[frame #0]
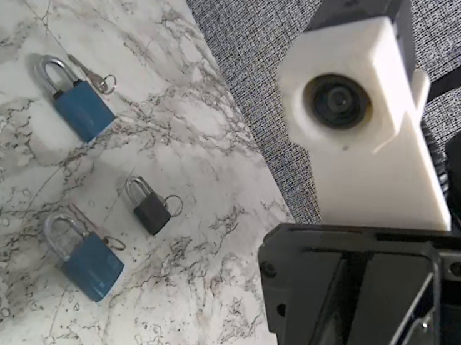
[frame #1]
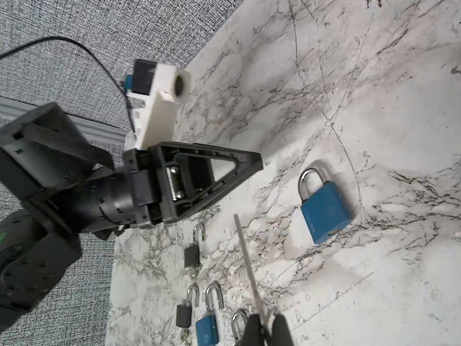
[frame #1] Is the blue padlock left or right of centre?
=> right
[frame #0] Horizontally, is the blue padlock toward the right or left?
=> left
